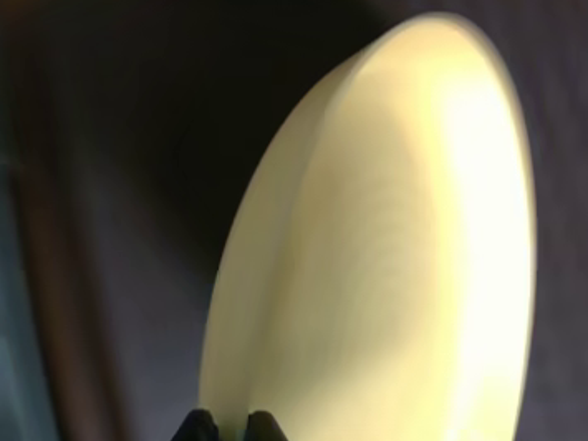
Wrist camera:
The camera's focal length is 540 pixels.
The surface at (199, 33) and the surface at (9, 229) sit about 12.6 cm from each other.
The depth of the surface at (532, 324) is 26.0 cm.
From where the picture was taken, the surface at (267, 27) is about 25.8 cm away.
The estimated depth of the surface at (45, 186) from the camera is 23.3 cm.
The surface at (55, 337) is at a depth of 22.6 cm.
